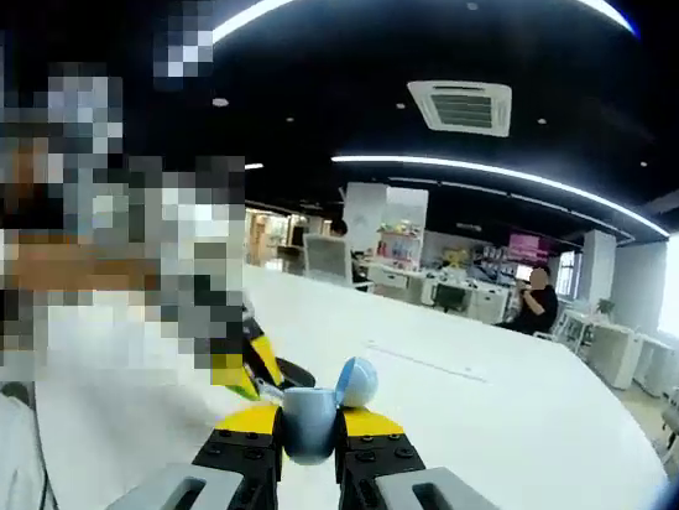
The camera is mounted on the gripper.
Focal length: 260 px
depth of the spot at pixel (x=293, y=405) Answer: 88 mm
What depth does the camera see the spot at pixel (x=270, y=443) at? Answer: 65 mm
I want to know how far the spot at pixel (x=468, y=97) is from the camera. Answer: 1821 mm
In this picture, how far from the camera is the spot at pixel (x=501, y=425)? Answer: 265 mm
